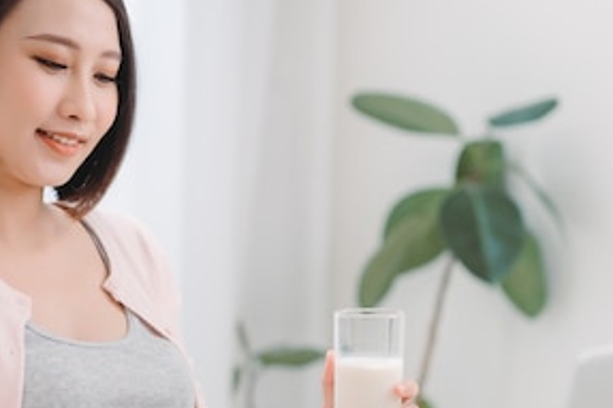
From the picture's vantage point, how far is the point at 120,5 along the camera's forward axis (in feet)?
5.34

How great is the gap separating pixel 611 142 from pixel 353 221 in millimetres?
698

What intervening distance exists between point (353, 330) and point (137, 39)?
174cm

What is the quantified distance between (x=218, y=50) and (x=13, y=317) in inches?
69.4

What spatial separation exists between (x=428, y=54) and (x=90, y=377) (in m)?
1.95

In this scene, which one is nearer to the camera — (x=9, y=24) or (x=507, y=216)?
(x=9, y=24)

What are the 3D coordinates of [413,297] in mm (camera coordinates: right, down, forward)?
(236, 208, 3406)

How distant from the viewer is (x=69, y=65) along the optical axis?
156 centimetres

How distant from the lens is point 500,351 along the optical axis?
3.26m

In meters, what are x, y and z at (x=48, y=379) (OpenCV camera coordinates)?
(-0.25, 0.17, 1.51)

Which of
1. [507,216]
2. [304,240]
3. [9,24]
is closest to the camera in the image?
[9,24]

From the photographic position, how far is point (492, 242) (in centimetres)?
293

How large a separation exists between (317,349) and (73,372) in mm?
1797

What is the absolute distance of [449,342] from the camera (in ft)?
11.0

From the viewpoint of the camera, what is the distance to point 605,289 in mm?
3062

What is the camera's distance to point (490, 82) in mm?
3249

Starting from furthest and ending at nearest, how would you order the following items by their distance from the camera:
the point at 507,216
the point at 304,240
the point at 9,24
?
the point at 304,240 → the point at 507,216 → the point at 9,24

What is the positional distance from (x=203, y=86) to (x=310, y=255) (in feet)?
1.70

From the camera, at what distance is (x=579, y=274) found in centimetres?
310

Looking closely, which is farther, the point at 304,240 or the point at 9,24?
the point at 304,240

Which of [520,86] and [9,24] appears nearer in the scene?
[9,24]

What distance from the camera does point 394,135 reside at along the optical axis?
11.2ft

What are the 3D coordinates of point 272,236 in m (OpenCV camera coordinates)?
(-0.08, 0.07, 3.47)
